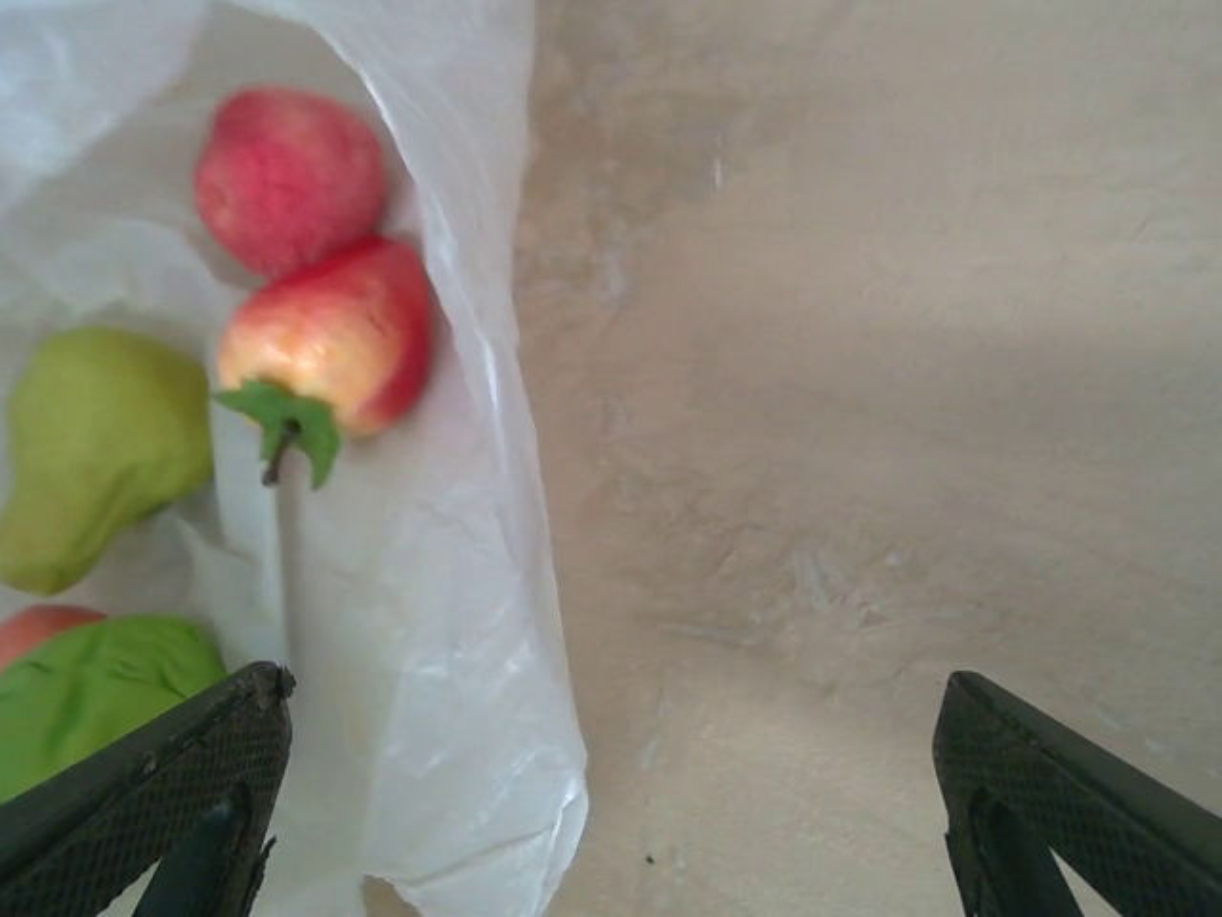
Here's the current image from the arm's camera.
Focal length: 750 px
- range the red-yellow apple @ x=333, y=335 to the green fruit @ x=96, y=449: 9.3 cm
- the red fruit @ x=291, y=176 width across: 5.8 cm
